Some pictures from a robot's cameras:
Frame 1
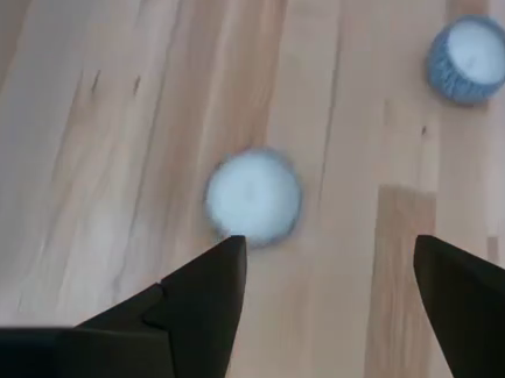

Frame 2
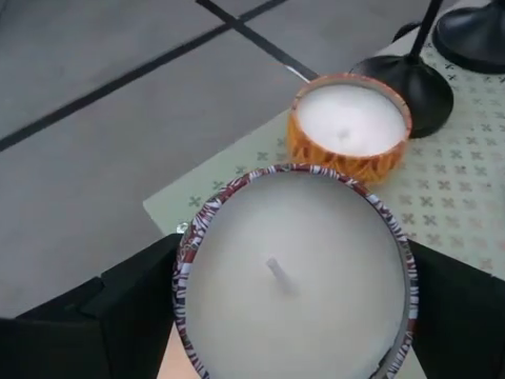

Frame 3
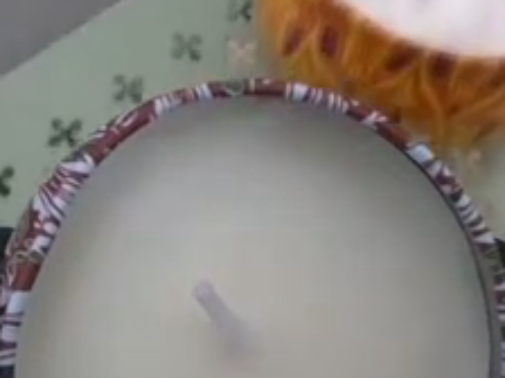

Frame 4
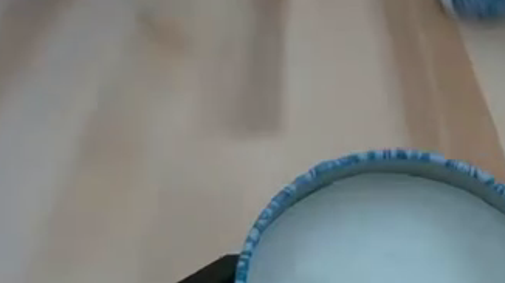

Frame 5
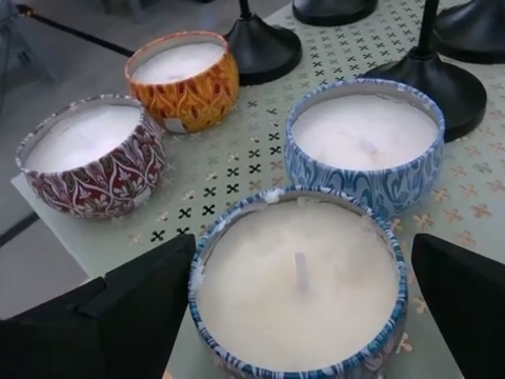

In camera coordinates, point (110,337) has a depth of 6 cm.
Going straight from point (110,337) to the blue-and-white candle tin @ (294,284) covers 5 cm.
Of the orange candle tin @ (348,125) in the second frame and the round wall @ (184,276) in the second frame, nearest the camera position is the round wall.
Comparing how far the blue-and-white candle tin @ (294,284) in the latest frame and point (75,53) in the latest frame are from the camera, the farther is point (75,53) in the latest frame.
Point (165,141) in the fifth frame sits 21 cm from the camera.
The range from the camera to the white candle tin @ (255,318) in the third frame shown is 9 cm.
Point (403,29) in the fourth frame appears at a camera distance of 28 cm.
